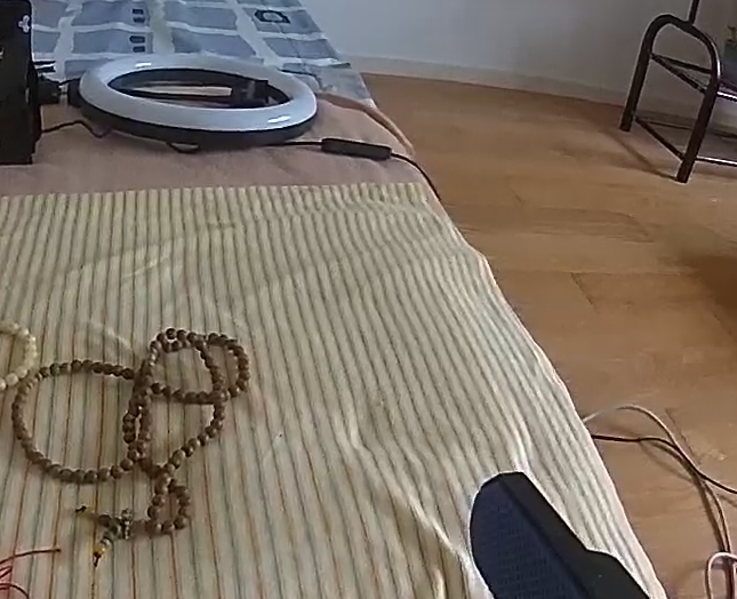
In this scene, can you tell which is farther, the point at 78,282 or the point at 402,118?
the point at 402,118

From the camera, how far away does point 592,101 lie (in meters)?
2.188

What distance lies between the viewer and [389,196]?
621mm

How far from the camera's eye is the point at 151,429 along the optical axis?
351 mm

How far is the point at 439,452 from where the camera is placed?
394 mm

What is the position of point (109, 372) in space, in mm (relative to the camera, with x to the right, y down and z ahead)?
(-146, 43, 379)

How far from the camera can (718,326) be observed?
1227mm

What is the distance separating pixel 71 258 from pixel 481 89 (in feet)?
5.816

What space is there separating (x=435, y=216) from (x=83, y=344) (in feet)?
1.075

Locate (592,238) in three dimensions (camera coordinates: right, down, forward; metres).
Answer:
(0.470, -0.118, 1.407)

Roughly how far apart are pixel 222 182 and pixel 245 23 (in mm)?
627

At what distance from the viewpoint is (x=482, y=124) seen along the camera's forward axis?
1.800 metres

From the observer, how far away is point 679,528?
81.6cm

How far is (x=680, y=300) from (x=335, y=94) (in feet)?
2.746

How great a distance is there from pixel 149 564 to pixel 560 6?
2.070 m

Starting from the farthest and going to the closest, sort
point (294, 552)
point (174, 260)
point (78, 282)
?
point (174, 260) > point (78, 282) > point (294, 552)

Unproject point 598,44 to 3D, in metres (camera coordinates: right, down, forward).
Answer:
(0.775, -0.780, 2.073)

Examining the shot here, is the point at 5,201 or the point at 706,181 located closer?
the point at 5,201

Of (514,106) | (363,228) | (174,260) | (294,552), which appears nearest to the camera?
(294,552)

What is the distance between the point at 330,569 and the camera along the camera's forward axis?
0.318 m

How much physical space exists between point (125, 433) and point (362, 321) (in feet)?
0.600

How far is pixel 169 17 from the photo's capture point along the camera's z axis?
3.455ft
